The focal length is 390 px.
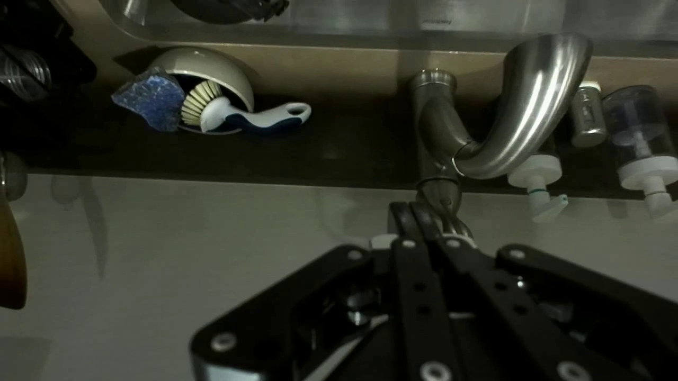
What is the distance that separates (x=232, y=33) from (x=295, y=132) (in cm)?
15.2

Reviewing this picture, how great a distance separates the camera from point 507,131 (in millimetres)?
265

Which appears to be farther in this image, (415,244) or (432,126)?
(432,126)

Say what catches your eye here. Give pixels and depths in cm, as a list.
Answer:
- faucet handle (448, 200): 41.0 cm

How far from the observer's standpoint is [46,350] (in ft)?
1.587

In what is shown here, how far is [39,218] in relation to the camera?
538 millimetres

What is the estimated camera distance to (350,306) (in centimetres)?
12.3

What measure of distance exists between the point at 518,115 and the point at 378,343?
0.706 feet

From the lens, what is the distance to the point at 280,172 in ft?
1.762

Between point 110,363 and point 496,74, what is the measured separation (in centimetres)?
59.4

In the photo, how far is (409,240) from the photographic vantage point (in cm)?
13.0

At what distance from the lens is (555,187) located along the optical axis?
1.710 feet

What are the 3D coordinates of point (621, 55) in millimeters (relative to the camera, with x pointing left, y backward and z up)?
(-313, -435, 154)

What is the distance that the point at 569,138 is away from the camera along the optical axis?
1.568ft

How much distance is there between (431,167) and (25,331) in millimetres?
542

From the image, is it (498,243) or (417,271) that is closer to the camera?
(417,271)

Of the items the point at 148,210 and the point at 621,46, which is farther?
the point at 148,210

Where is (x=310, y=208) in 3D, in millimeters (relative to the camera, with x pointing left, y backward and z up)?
(43, -533, -22)
